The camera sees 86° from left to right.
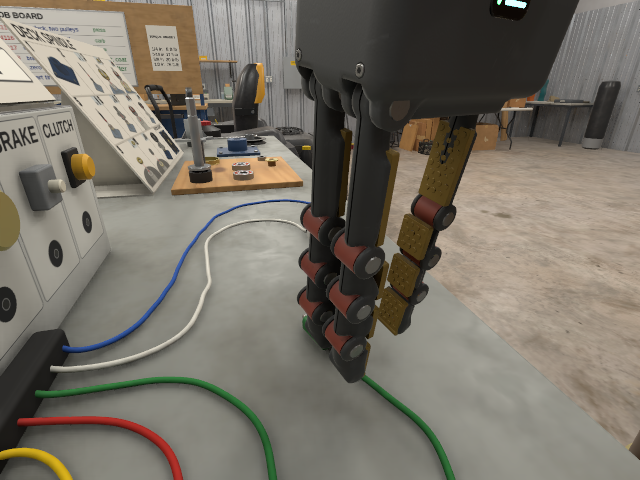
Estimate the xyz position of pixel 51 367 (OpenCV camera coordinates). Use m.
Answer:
(-0.172, 0.081, 0.218)

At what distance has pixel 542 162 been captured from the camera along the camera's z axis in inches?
210.07

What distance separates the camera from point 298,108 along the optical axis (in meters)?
6.62

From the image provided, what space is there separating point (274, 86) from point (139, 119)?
20.188ft

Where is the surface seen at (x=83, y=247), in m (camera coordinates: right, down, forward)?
(-0.228, 0.007, 0.329)

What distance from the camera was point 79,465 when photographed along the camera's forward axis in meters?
0.17

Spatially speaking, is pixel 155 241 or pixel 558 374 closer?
pixel 155 241

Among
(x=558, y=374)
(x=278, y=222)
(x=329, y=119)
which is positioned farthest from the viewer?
(x=558, y=374)

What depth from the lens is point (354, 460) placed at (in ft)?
0.58

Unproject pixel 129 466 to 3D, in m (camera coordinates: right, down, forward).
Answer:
(-0.097, 0.115, 0.173)

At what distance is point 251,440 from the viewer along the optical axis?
0.19 m

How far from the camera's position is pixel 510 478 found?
0.17 m

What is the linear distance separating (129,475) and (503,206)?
3722 millimetres

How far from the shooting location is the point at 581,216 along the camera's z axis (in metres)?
3.08

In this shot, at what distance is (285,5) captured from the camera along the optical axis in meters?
5.85

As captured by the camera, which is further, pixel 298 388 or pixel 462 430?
pixel 298 388

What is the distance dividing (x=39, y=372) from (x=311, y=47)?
0.24m

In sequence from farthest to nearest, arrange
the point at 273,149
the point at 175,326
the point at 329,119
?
the point at 273,149, the point at 175,326, the point at 329,119

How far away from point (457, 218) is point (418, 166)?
7.299 ft

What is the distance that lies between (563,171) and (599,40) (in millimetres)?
3892

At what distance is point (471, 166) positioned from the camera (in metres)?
5.06

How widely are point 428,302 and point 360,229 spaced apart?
204 mm
